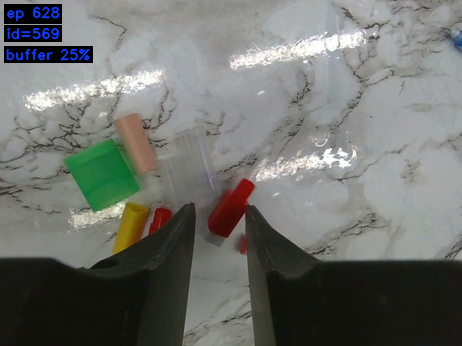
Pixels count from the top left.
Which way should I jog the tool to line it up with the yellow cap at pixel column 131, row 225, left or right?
Left, as far as I can tell.

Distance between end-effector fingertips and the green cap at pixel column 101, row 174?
The fingertips are 2.5 inches from the green cap at pixel column 101, row 174.

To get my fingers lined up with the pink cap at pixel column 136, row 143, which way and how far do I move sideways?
Roughly 1.7 inches to the left.

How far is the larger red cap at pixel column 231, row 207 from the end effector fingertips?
The fingertips are 0.4 inches from the larger red cap at pixel column 231, row 207.

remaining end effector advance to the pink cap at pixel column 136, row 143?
0.9 inches in the pointing direction.

